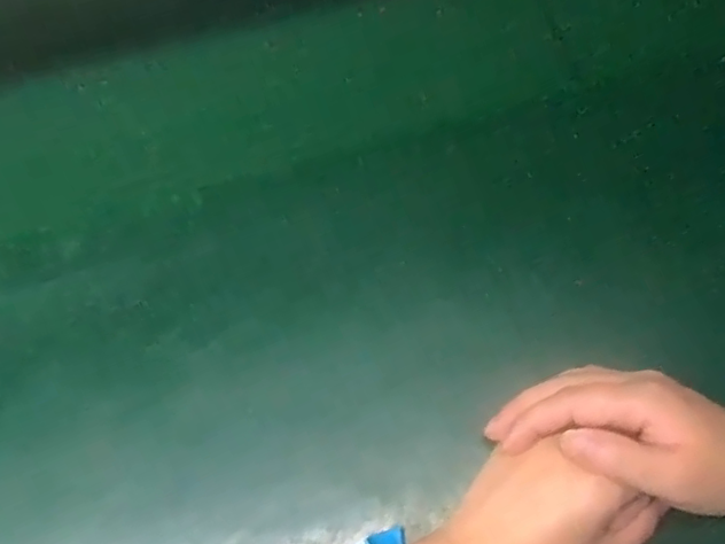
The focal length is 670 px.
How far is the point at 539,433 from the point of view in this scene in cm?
31.5

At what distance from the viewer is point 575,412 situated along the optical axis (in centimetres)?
30.9

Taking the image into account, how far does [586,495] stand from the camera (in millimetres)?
297

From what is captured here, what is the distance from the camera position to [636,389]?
0.30 meters

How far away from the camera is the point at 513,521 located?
307 mm

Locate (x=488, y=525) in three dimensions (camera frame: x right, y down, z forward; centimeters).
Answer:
(6.2, 12.4, 31.0)

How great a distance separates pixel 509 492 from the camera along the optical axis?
31.1cm

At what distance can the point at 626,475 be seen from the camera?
0.29 m

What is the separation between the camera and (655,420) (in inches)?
11.58

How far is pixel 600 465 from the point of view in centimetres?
29.3
